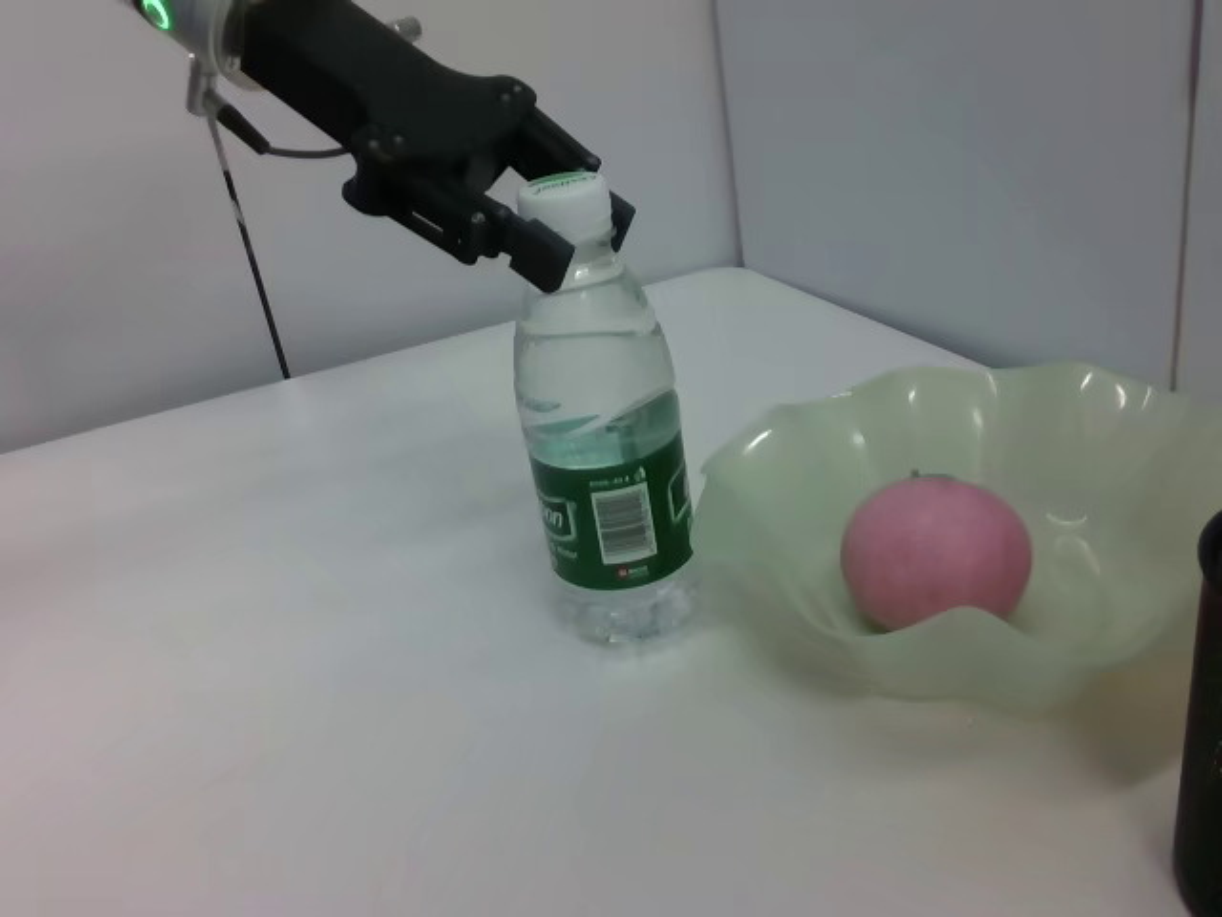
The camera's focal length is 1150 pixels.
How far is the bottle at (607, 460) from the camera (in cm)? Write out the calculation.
Actual span: about 17.9 cm
Edge pixels: (560, 176), (637, 638)
Span in pixels = sqrt((637 - 560)^2 + (638 - 176)^2) = 468 px
Depth = focal length * actual span / span in pixels = 1150 * 17.9 / 468 = 44.0 cm
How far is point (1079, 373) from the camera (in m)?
0.50
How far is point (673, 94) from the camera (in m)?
0.87
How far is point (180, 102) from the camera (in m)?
0.75
